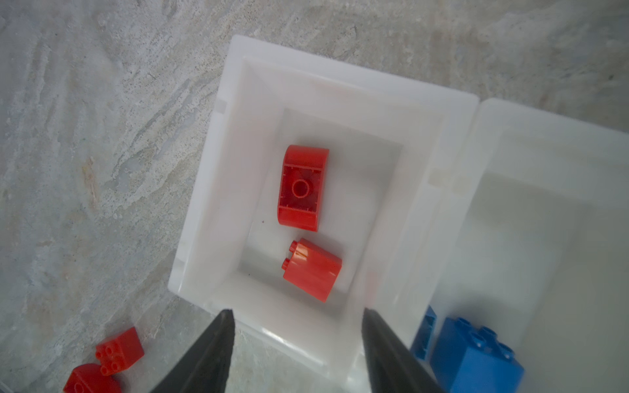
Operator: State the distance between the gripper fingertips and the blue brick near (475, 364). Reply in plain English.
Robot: Looks like 12.5 centimetres.
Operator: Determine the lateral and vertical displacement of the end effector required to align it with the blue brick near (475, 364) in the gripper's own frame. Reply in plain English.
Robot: The sideways and vertical offset from the gripper's axis to the blue brick near (475, 364) is 10.9 centimetres to the right and 5.9 centimetres down.
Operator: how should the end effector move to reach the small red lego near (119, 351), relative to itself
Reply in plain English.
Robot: 18.4 centimetres to the left, 14.9 centimetres down and 7.6 centimetres forward to reach the small red lego near (119, 351).
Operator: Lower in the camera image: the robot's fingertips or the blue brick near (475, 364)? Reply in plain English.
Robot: The blue brick near (475, 364) is lower in the camera image.
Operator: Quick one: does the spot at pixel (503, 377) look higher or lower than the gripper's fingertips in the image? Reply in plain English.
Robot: The spot at pixel (503, 377) is lower in the image.
